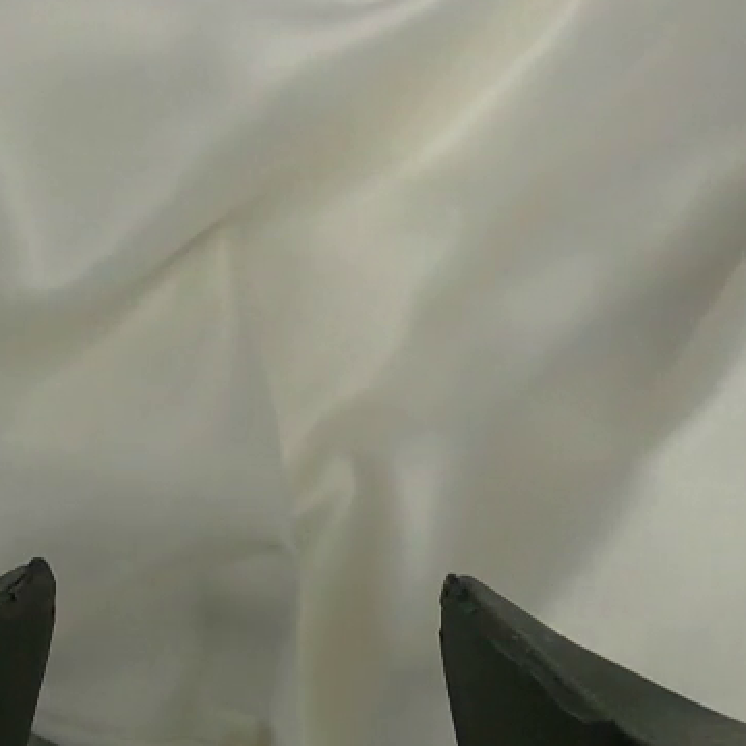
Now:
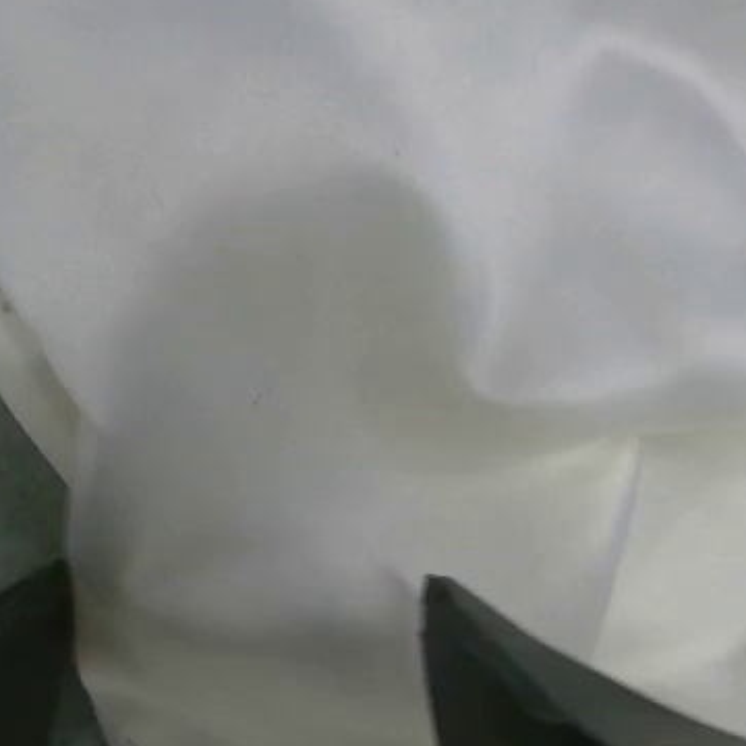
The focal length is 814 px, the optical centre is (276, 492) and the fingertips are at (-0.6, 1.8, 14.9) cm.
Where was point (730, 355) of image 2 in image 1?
[215, 134]
